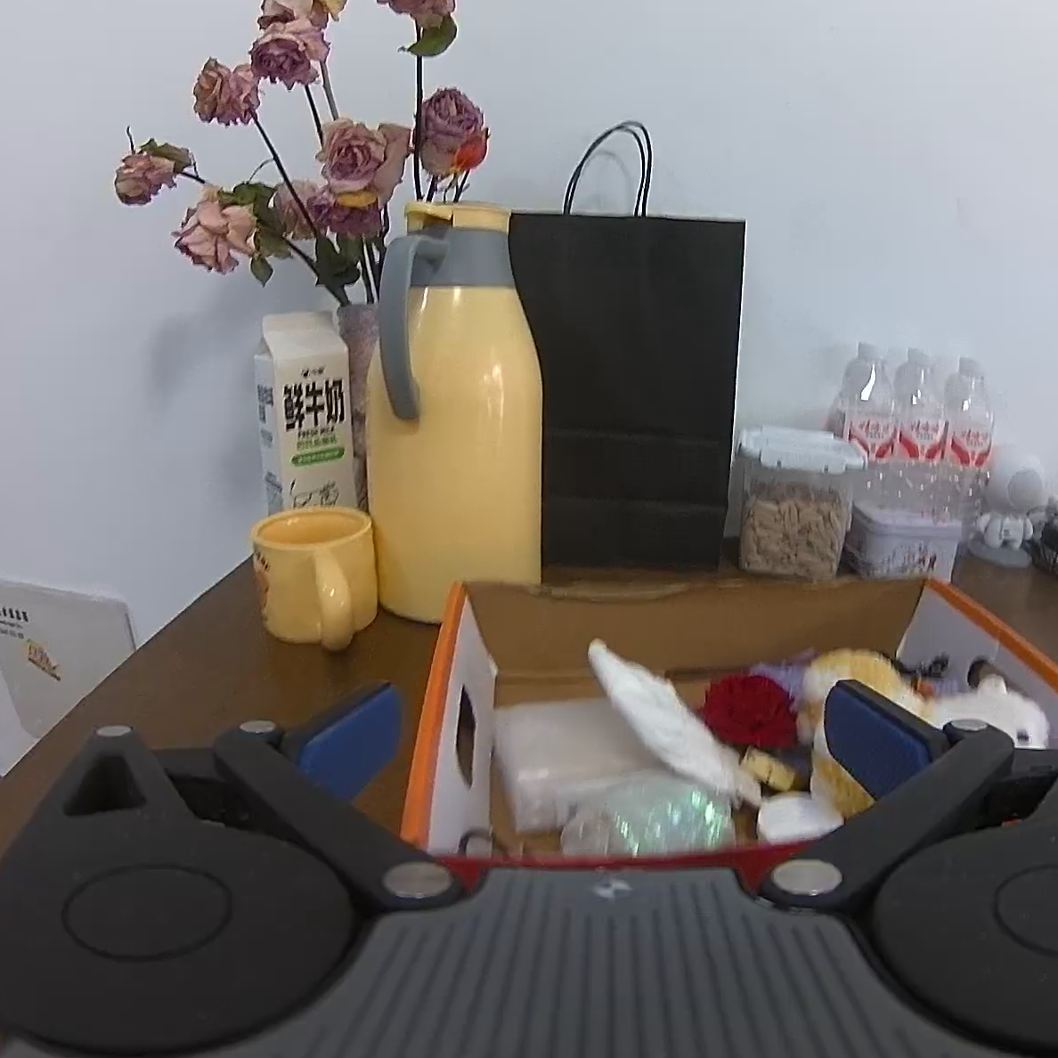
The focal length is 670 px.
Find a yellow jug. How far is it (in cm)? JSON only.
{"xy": [452, 378], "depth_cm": 44.3}
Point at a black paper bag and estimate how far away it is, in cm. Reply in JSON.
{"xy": [630, 303], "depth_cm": 56.9}
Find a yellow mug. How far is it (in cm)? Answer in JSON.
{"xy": [314, 559], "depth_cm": 42.0}
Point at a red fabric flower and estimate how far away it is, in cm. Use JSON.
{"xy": [744, 708], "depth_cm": 33.4}
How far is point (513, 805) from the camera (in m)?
0.280
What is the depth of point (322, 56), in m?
0.377
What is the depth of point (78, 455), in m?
0.714
